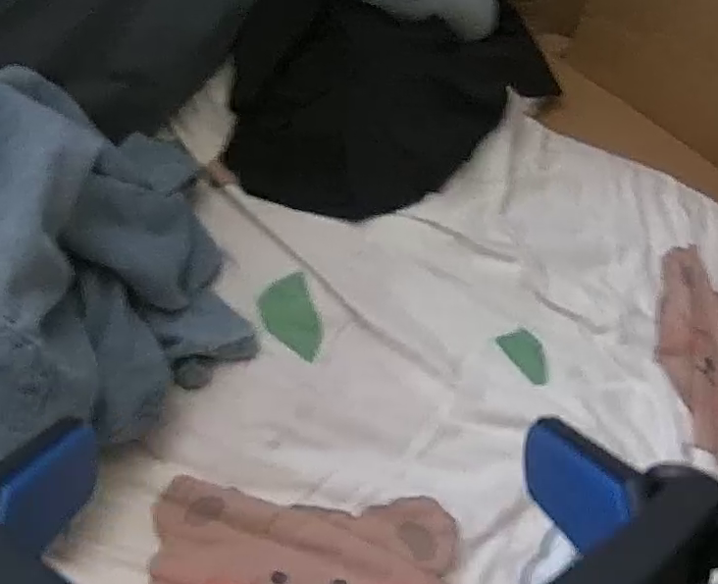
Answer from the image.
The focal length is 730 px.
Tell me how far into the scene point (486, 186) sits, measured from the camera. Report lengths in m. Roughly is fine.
0.64
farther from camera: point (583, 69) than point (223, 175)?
Yes
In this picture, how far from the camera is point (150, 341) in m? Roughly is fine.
0.48
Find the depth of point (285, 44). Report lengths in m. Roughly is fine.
0.61
